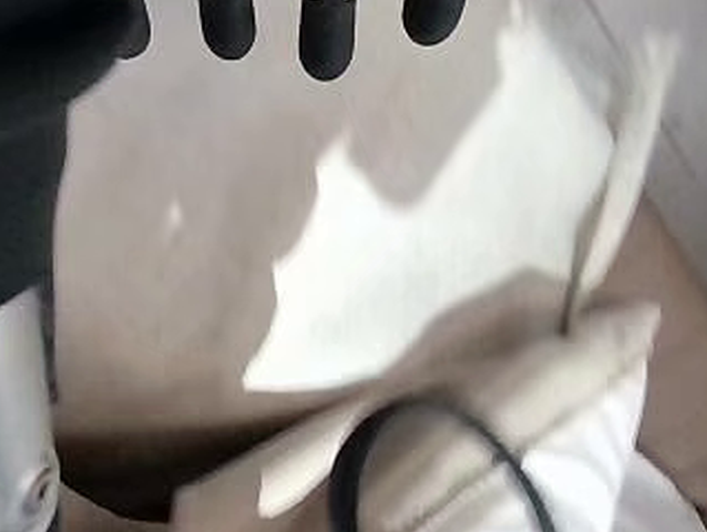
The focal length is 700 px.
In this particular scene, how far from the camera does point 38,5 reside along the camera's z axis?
0.230 ft

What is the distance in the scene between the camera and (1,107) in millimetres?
71

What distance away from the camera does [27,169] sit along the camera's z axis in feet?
0.268

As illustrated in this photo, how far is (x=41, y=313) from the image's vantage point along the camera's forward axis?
0.108m

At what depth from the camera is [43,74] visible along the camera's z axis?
0.073 meters

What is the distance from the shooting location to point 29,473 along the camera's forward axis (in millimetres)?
140
